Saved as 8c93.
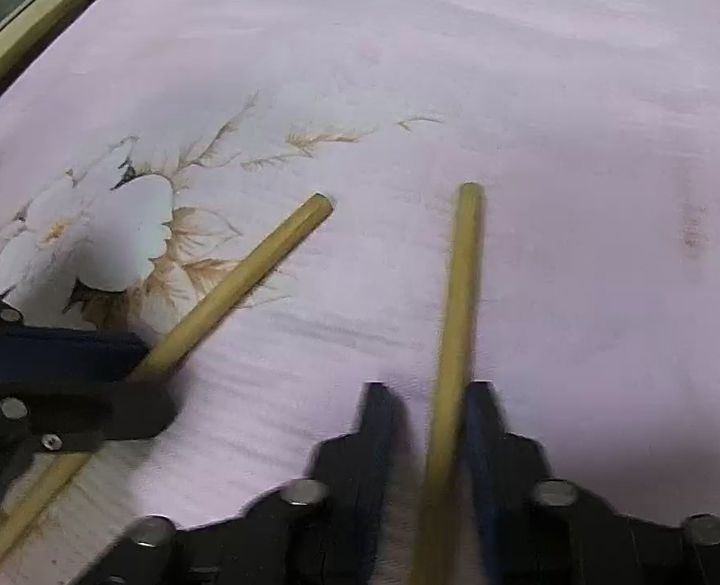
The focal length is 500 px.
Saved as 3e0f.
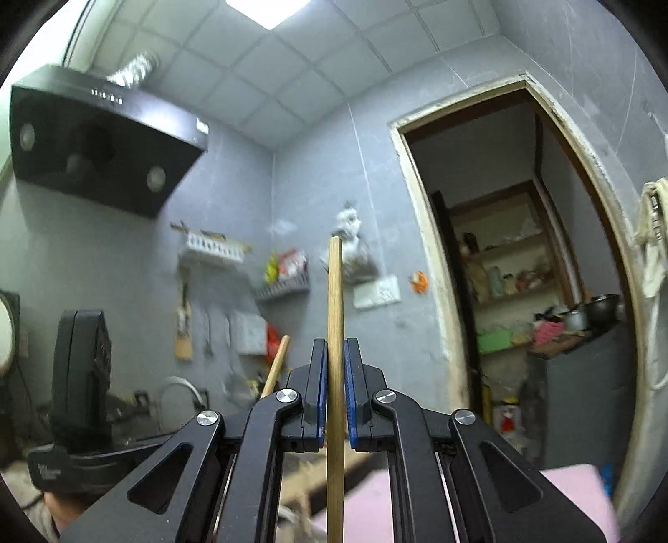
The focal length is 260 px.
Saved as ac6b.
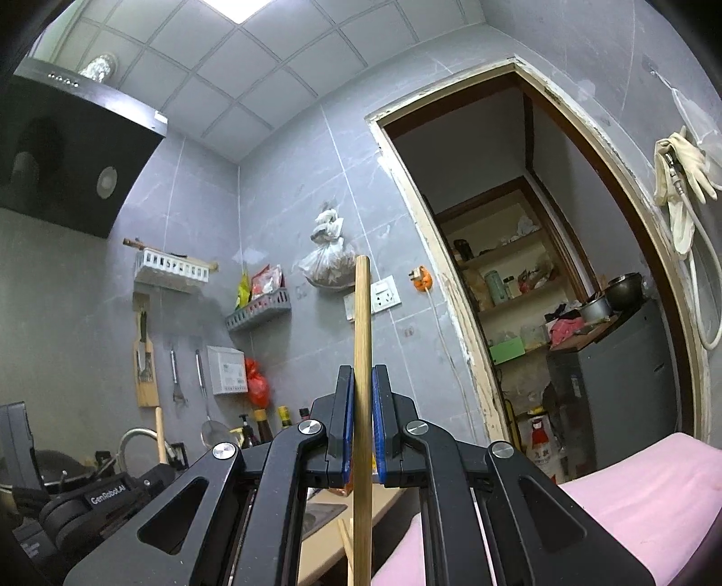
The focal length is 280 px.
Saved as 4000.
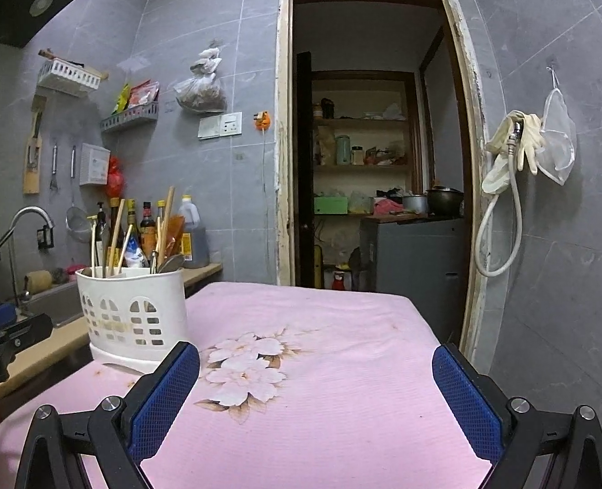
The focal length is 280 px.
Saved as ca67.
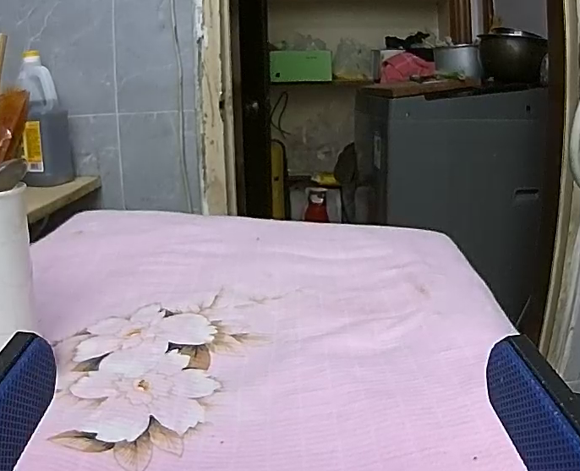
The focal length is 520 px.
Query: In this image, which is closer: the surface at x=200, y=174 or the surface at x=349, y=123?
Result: The surface at x=200, y=174
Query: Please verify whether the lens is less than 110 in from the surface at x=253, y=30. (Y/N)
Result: Y
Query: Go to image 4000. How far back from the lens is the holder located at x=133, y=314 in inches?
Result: 10.8 in
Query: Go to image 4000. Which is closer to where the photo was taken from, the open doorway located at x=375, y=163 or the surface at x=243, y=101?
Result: The surface at x=243, y=101
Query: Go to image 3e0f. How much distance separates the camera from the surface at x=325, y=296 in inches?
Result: 40.4 in
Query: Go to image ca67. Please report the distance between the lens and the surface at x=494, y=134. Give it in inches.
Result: 49.3 in
